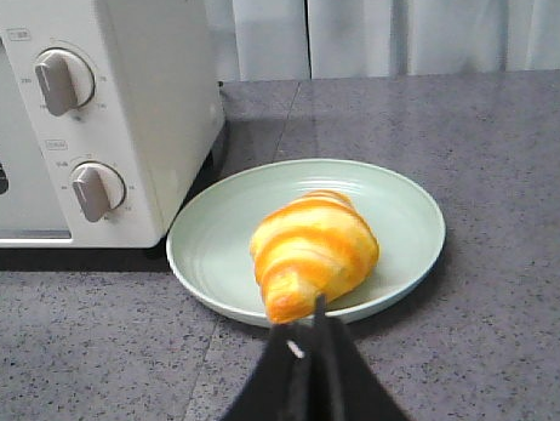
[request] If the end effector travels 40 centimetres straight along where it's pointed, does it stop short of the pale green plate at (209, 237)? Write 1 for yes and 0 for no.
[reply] 0
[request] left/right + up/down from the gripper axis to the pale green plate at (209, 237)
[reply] Left 73 millimetres and down 111 millimetres.
